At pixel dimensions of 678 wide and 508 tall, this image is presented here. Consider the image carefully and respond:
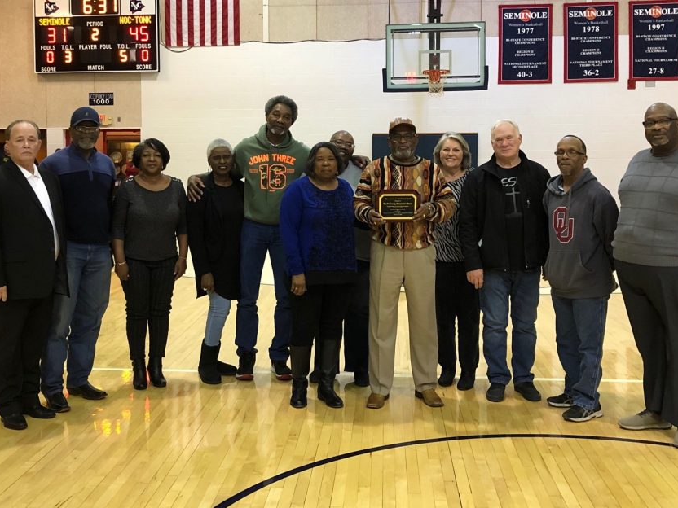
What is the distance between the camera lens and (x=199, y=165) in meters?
15.0

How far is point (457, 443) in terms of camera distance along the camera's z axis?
352 cm

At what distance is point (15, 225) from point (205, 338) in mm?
1447

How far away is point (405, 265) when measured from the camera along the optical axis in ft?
13.3

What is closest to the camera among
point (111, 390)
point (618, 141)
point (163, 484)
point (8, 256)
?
point (163, 484)

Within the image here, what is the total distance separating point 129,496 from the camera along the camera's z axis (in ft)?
9.56

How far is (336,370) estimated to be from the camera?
14.0 feet

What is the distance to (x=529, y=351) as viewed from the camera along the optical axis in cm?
428

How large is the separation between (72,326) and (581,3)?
12.2 meters

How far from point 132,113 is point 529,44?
8043 mm

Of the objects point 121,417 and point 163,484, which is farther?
point 121,417

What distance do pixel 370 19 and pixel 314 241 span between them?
11345mm

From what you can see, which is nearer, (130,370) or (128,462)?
(128,462)

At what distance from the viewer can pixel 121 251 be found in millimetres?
4258

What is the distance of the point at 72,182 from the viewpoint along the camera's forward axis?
13.4 feet

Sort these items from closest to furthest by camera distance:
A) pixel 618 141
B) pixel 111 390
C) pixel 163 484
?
pixel 163 484 < pixel 111 390 < pixel 618 141

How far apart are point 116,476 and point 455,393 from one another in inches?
82.0

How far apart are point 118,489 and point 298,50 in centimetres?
1255

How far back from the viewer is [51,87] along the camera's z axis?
49.7 ft

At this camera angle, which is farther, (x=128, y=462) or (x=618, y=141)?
(x=618, y=141)

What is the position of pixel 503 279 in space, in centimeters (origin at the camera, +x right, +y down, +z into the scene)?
(96, 15, 423)

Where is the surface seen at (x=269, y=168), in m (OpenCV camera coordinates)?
(-0.43, -0.54, 4.54)

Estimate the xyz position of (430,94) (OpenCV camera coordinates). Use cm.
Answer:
(180, -313, 1426)
